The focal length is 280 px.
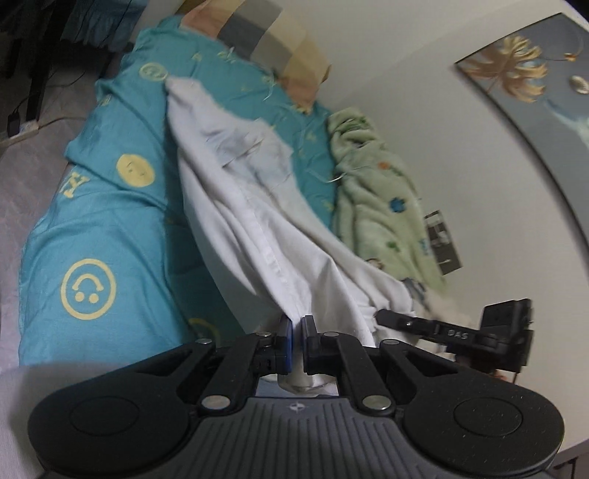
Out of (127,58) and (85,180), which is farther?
(127,58)

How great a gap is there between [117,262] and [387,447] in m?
0.362

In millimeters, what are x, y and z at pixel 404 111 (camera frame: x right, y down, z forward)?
(568, -773, 1236)

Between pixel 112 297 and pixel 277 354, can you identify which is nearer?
pixel 277 354

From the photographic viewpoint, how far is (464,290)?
0.928m

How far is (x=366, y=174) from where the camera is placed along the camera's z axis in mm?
844

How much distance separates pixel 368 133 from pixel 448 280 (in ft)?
2.239

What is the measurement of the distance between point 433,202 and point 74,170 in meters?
1.215

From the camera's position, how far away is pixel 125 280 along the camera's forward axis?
303mm

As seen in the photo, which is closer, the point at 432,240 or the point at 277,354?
the point at 277,354

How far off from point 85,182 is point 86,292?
0.561 feet

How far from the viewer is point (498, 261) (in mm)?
847

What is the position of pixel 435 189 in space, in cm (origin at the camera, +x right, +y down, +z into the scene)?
(60.6, -29.5, 107.4)

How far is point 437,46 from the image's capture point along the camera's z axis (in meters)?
1.102

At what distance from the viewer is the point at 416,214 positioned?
79.2 cm

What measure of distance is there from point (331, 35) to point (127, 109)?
1253 millimetres

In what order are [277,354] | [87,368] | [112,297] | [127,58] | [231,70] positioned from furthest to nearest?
[231,70] > [127,58] > [112,297] > [87,368] > [277,354]

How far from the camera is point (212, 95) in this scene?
2.034ft

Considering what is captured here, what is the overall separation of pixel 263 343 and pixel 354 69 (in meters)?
1.725

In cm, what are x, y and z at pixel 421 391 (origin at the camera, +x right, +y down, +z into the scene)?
(3.3, 3.5, 6.0)

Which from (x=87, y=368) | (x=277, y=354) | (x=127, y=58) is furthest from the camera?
(x=127, y=58)

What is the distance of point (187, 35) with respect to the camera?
0.634 metres

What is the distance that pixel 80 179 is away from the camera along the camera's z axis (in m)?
0.304
